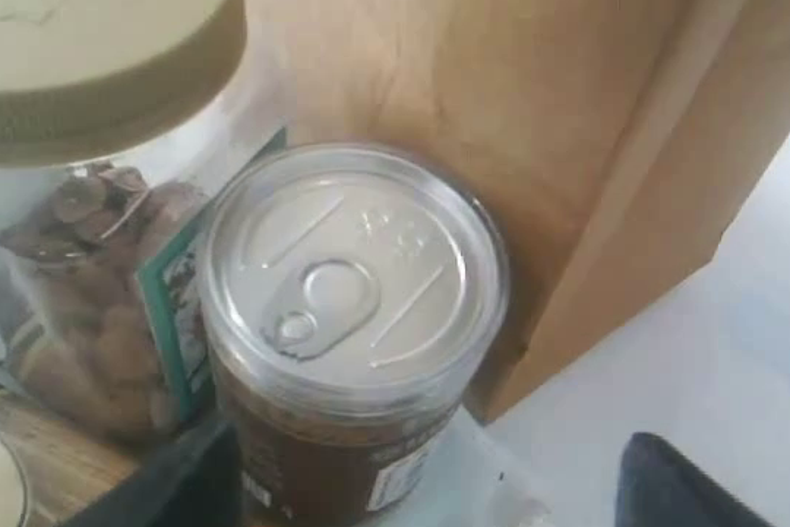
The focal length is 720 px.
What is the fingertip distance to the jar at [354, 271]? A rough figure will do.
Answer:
2 in
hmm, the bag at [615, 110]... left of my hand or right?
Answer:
Right
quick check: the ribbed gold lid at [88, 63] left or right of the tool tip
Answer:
Left
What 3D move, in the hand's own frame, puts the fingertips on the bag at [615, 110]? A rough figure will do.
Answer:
Right: 2 in, up: 2 in, forward: 2 in
